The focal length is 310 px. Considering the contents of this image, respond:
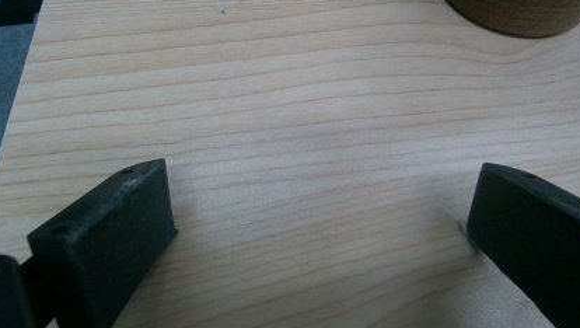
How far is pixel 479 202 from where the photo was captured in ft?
0.26

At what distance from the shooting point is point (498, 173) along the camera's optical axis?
0.241 feet

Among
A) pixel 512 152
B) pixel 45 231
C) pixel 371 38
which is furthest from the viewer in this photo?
pixel 371 38

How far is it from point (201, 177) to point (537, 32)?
5.93 inches

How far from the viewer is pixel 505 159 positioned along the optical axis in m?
0.11

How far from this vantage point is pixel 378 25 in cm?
13.4

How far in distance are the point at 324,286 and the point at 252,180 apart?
0.133 ft

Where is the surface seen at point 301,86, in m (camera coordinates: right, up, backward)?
(0.005, 0.031, -0.120)

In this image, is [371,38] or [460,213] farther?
[371,38]

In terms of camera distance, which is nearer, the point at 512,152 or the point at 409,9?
the point at 512,152

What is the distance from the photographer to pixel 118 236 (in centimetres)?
6.2

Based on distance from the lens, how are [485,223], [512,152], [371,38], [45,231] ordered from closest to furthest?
[45,231] → [485,223] → [512,152] → [371,38]

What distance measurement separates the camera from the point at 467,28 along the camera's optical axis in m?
0.13

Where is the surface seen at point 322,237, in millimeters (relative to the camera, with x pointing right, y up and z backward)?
(10, -23, -95)

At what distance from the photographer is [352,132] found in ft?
0.36

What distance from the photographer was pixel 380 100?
11.7 centimetres

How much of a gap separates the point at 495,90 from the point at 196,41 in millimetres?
124

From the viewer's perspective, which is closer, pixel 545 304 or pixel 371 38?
pixel 545 304

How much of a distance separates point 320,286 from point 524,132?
94mm

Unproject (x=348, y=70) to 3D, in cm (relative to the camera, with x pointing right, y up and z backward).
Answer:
(2.4, 3.8, -12.3)

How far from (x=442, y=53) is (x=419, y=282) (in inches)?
3.67

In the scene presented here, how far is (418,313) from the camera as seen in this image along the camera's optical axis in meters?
0.09

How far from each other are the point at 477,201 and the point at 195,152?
0.09 meters
